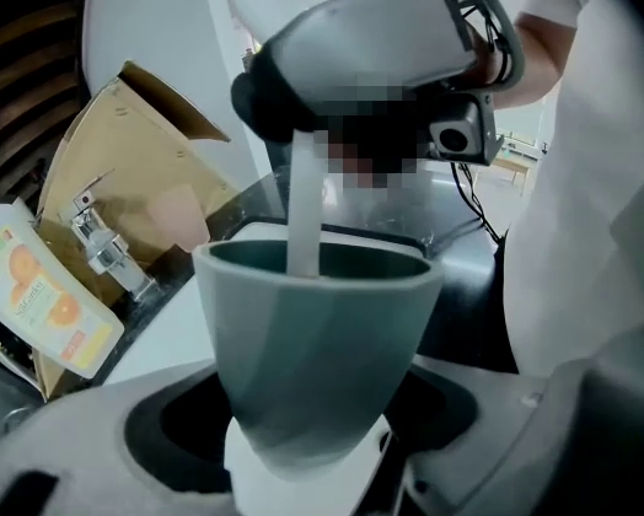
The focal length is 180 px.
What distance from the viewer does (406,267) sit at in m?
0.092

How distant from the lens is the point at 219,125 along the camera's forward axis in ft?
2.073

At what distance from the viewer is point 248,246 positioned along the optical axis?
0.315ft

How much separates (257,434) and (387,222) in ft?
0.909

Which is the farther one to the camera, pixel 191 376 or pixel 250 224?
pixel 250 224

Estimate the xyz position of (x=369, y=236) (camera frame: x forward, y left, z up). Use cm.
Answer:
(26.2, -6.7, 3.1)

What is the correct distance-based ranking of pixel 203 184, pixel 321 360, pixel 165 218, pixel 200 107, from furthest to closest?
1. pixel 200 107
2. pixel 203 184
3. pixel 165 218
4. pixel 321 360

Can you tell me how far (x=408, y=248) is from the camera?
24.0 cm

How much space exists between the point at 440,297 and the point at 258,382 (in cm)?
18.2

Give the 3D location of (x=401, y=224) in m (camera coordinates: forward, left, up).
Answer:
(0.262, -0.115, 0.049)

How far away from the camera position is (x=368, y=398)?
0.210ft

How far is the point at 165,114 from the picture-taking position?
0.234m

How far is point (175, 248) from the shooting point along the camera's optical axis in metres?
0.289

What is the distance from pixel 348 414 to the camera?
6.4 cm

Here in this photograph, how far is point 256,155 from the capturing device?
718 millimetres

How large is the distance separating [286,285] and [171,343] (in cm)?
23.5

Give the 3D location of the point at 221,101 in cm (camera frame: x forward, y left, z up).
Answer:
(54.9, 37.6, 63.3)

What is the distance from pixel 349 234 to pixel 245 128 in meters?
0.691

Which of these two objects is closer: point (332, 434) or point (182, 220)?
point (332, 434)

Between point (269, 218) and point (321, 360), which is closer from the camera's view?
point (321, 360)

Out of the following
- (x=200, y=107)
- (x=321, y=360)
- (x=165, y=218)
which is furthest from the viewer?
(x=200, y=107)

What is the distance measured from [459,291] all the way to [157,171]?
455 mm

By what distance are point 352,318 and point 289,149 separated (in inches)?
44.42
